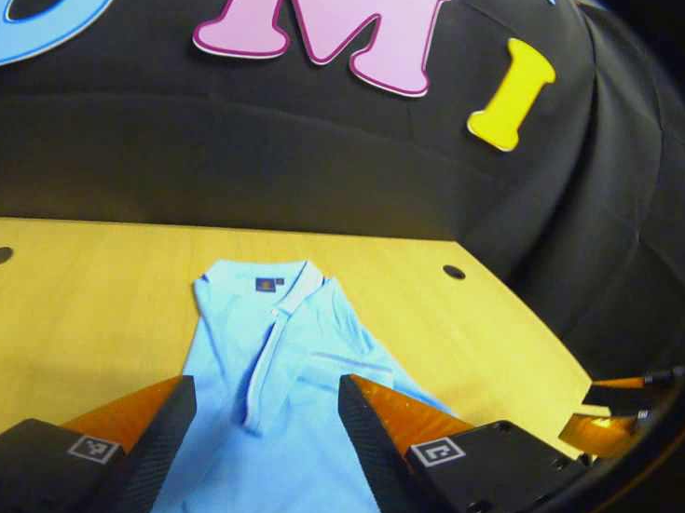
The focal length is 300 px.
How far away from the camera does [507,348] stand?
0.420m

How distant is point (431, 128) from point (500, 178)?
26.5 cm

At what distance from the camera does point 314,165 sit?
433mm

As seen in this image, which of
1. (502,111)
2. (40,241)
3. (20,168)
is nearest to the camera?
(20,168)

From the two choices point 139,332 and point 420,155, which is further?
point 420,155

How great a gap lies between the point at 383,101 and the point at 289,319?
1.198ft

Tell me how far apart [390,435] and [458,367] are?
0.318 meters

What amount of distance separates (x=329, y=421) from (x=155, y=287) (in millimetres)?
275

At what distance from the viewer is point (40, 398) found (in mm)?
131

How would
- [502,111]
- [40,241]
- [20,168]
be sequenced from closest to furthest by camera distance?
[20,168] < [40,241] < [502,111]

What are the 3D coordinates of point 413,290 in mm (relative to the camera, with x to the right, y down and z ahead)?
(121, 65, 489)

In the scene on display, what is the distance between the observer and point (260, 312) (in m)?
0.342

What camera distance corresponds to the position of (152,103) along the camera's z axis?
0.873 ft

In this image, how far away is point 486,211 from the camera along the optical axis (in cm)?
66.6

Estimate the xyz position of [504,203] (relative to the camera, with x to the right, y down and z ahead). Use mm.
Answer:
(422, -143, 670)

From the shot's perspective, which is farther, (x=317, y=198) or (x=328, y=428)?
(x=317, y=198)

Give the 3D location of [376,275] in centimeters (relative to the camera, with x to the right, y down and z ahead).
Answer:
(5.7, 3.5, 49.6)

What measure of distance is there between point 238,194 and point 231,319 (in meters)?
0.231

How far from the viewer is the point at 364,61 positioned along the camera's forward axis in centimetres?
32.1

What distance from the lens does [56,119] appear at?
0.686ft

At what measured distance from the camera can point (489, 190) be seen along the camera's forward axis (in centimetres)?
61.3

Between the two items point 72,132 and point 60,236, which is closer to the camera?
point 72,132

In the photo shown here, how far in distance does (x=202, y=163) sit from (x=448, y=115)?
0.408 meters
